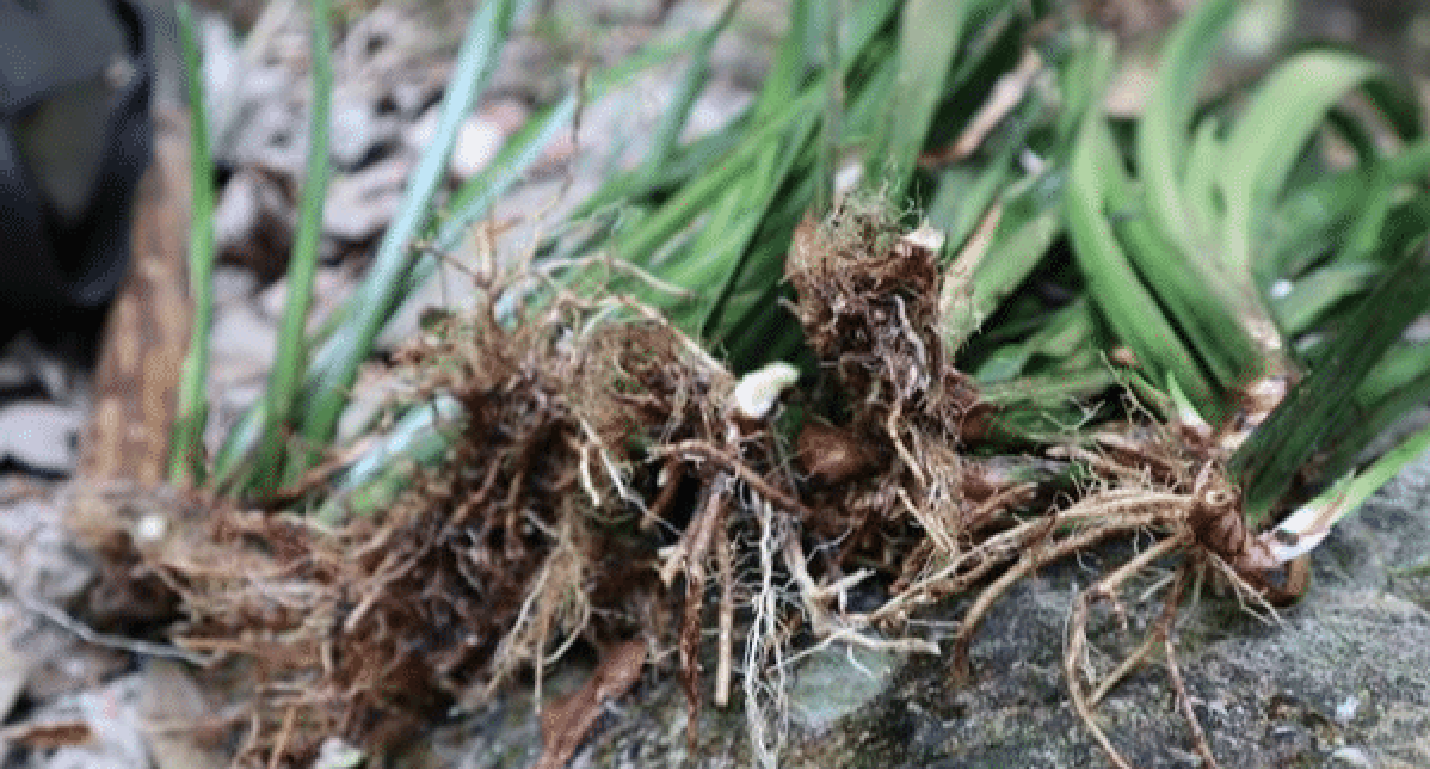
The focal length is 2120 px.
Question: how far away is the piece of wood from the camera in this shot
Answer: 30.2 in

